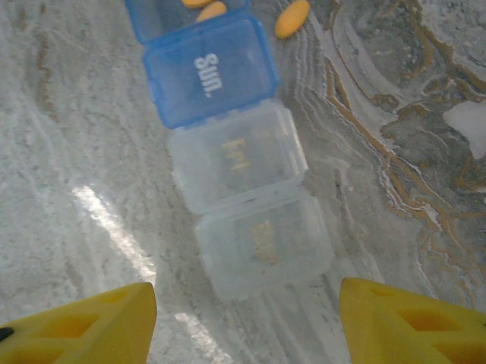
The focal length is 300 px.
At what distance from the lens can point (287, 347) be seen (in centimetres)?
11.6

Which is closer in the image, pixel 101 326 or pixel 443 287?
pixel 101 326

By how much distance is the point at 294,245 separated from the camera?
4.00 inches

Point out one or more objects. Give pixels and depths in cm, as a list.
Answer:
- pill box (235, 189): 9.6 cm

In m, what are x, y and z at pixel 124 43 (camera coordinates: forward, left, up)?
(0.117, 0.048, 0.055)

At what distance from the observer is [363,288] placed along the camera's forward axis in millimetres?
81

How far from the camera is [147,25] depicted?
113 mm

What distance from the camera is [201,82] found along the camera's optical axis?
9.3 centimetres

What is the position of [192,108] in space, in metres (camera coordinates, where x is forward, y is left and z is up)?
(0.093, 0.016, 0.023)

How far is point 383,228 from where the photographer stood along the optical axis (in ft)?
0.372

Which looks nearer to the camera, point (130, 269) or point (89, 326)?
point (89, 326)

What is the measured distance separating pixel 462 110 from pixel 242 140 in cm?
8.6

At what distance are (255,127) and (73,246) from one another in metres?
0.089

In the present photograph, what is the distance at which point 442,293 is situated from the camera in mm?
113

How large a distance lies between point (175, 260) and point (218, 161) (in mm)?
48

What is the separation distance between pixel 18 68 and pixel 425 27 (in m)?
0.161

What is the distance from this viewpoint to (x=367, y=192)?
113 millimetres

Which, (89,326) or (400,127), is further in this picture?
(400,127)
